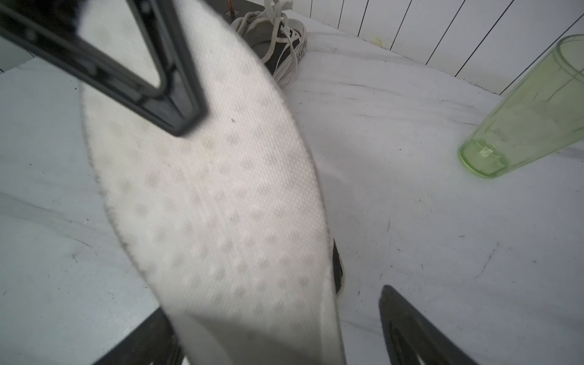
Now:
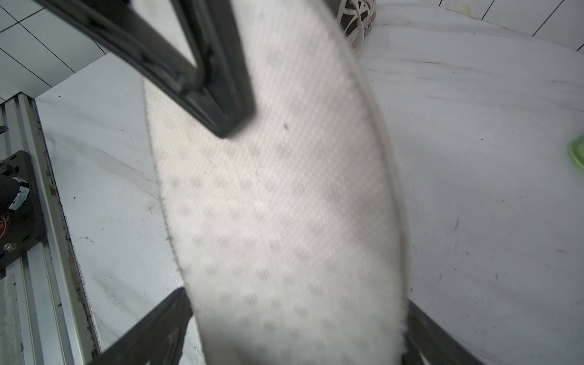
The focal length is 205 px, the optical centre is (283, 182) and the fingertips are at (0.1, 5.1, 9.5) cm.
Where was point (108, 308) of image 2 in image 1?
out of view
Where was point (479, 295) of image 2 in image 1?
[411, 285]
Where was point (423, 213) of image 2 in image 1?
[362, 219]
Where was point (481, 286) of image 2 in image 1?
[412, 277]
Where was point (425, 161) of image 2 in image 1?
[359, 172]
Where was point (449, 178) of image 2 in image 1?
[379, 185]
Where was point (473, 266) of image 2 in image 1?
[404, 261]
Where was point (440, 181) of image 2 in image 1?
[372, 188]
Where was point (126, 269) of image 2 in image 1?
[42, 339]
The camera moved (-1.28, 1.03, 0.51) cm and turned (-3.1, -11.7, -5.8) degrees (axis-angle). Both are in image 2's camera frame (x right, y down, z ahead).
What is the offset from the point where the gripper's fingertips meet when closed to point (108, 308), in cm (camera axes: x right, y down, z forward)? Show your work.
In image 1: out of view, so can't triangulate
Estimated depth ≈ 23.3 cm
Right of the camera ≈ -20.0 cm
Down from the camera ≈ 13.5 cm
Offset = (right, down, depth) - fingertips = (-20.0, 13.5, 23.3) - (0.1, 5.1, 9.5) = (-20.1, 8.4, 13.8) cm
Between the fingers? no
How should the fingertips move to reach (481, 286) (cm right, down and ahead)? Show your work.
In image 1: (412, 277)
Lens distortion: small
Without the rotation = (412, 277) rotated by (3.1, 11.7, 5.8) degrees = (463, 294)
Parallax in x = 463 - 481 = -18 px
Pixels from centre = 463 - 283 = 180 px
Depth = (focal length · move right - pixels from centre · move ahead) / parallax = (205 · (-1.28) - 180 · 0.51) / (-18) = (-262.4 - 91.8) / (-18) = -354.2 / (-18) = 19.7 cm
Right of the camera ≈ 19.1 cm
Down from the camera ≈ 9.4 cm
Offset = (right, down, depth) - fingertips = (19.1, 9.4, 19.7) - (0.1, 5.1, 9.5) = (19.0, 4.3, 10.2) cm
Between the fingers? no
